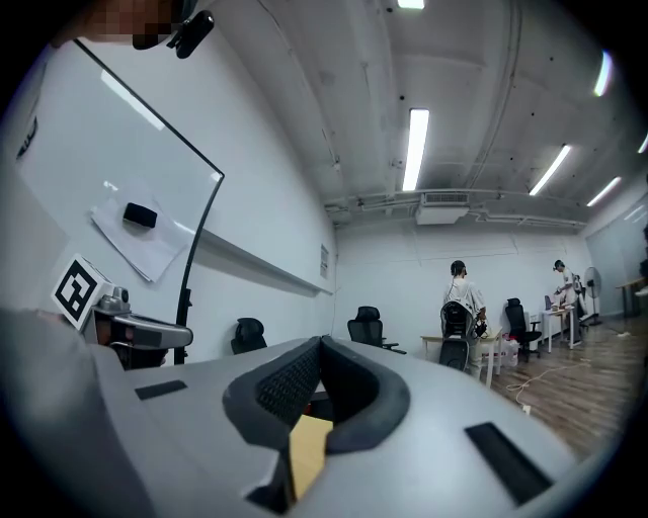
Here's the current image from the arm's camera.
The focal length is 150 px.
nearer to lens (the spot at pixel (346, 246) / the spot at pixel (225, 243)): The spot at pixel (225, 243)
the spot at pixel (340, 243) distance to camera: 3.3 meters
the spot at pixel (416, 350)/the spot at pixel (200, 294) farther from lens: The spot at pixel (416, 350)
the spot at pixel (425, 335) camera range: 2.3 meters
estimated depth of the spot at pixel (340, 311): 2.9 meters
